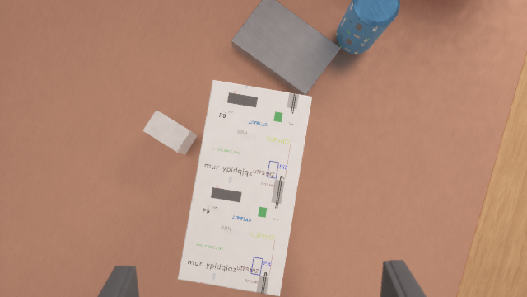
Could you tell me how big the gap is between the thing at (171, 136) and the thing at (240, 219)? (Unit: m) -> 0.038
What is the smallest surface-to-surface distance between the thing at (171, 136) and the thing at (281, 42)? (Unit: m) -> 0.127
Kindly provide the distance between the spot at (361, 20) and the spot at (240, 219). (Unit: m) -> 0.277
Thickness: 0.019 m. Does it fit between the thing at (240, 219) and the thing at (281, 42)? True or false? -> True.
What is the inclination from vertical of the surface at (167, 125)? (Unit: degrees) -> 90
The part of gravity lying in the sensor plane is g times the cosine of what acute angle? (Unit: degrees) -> 87
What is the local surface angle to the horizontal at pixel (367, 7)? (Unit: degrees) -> 0
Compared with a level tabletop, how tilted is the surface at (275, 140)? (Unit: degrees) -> 0
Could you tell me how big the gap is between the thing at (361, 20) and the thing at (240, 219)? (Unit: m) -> 0.126
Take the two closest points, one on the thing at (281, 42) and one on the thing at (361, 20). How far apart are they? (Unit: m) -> 0.009
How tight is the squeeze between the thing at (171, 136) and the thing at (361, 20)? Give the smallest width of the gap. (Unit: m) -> 0.231
